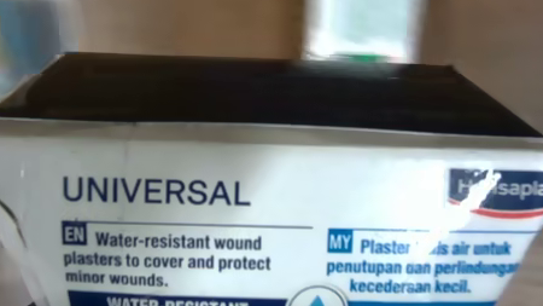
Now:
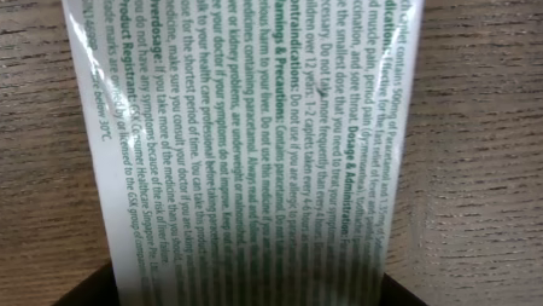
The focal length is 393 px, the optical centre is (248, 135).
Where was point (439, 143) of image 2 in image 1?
out of view
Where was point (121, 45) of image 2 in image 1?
out of view
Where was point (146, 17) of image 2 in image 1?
out of view
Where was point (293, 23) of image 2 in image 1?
out of view
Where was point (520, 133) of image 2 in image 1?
out of view
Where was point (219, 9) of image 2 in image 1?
out of view
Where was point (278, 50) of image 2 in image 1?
out of view
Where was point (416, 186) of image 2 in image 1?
out of view
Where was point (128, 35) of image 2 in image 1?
out of view
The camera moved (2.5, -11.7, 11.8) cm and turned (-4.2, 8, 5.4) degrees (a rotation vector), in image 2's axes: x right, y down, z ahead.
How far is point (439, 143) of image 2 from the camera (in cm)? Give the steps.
Match in image 1: out of view, so can't triangulate
Estimated depth ≈ 9.5 cm
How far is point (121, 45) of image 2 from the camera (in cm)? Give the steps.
Match in image 1: out of view, so can't triangulate
Estimated depth ≈ 5.8 cm
